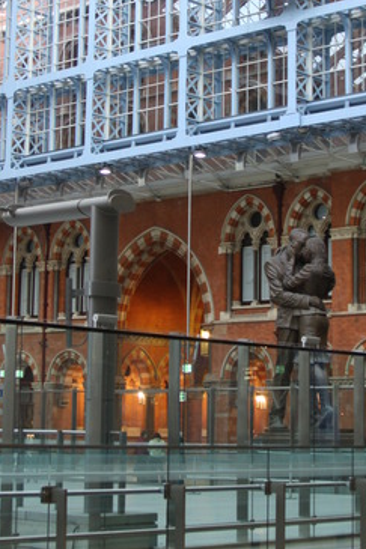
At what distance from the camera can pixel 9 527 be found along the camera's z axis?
27.1ft

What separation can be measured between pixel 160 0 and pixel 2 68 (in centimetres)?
782

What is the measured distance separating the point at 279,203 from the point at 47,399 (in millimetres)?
32255

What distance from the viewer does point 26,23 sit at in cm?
4691

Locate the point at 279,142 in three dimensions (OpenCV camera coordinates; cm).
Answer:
(267, -366, 3852)

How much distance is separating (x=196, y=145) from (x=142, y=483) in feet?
100

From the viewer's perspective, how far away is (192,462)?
968 centimetres

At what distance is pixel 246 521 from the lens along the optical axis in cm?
990

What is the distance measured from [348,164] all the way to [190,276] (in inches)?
289

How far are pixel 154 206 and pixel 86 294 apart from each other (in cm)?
3241

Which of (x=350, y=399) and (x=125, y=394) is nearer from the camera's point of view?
(x=125, y=394)

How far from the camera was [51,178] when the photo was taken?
149 feet

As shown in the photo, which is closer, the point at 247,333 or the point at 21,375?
the point at 21,375

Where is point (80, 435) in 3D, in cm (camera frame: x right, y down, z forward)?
(-69, 108, 954)

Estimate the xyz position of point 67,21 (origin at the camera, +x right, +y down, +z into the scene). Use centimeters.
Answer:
(-384, -835, 4587)

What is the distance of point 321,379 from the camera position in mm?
11747

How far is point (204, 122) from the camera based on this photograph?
130 ft

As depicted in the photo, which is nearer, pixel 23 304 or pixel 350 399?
pixel 350 399

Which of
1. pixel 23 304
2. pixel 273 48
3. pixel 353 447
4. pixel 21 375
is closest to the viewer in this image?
pixel 21 375

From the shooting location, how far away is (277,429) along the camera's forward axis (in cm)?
1113

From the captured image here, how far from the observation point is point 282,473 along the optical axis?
10.4 meters

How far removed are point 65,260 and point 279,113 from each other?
13.8m

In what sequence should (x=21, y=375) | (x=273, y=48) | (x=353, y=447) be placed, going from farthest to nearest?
1. (x=273, y=48)
2. (x=353, y=447)
3. (x=21, y=375)
